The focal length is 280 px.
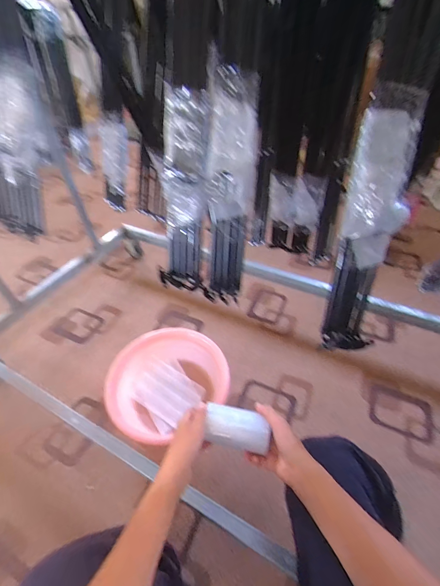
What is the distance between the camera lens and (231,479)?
29.85 inches

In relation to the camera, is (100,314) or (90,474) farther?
(100,314)

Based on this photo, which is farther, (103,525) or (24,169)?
(103,525)

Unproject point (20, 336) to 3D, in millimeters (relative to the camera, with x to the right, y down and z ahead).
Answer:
(-773, 168, 1100)

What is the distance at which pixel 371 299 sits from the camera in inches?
39.15

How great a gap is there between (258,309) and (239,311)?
0.261 feet

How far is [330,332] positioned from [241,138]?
25.8 centimetres

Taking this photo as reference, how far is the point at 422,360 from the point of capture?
3.435ft

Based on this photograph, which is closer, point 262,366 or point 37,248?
point 262,366

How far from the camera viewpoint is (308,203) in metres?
0.607

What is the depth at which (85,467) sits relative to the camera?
80.5cm

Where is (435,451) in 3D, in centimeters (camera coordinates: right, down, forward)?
(59.2, 43.5, 77.9)

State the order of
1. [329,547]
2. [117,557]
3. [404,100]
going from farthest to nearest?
[329,547] → [117,557] → [404,100]

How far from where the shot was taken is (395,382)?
931 millimetres

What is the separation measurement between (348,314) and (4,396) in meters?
1.137

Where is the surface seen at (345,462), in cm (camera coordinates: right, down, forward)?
(18.5, 24.9, 41.7)

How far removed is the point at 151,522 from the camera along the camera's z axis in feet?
1.054

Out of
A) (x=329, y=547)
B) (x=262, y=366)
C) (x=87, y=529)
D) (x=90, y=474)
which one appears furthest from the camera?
(x=262, y=366)

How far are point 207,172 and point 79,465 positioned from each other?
87.4 centimetres

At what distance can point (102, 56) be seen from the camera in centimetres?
81.6

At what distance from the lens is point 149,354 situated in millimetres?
968

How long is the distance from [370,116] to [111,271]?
1290 mm

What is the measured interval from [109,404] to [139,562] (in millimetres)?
562
